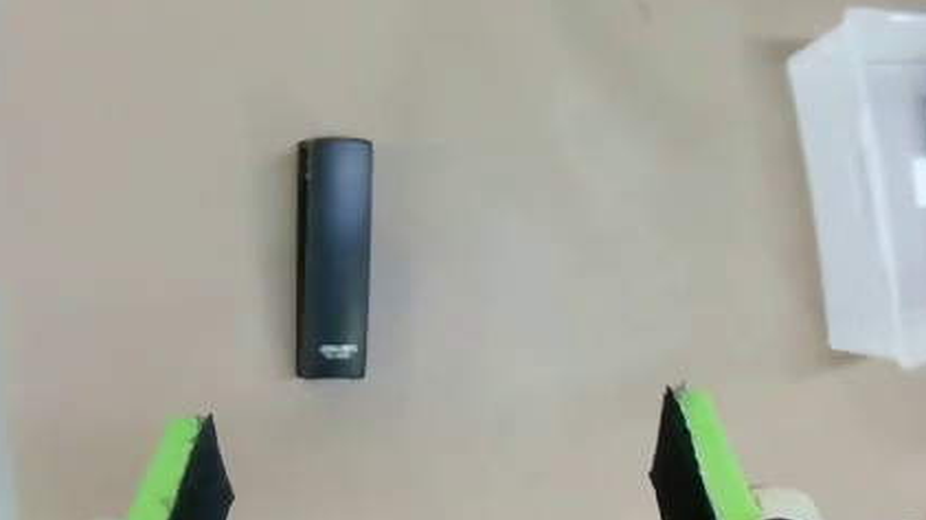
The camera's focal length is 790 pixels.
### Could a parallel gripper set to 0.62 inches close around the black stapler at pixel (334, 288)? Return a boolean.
False

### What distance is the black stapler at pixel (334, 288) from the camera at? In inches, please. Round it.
14 inches.

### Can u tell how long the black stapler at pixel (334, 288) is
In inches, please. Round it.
4 inches.

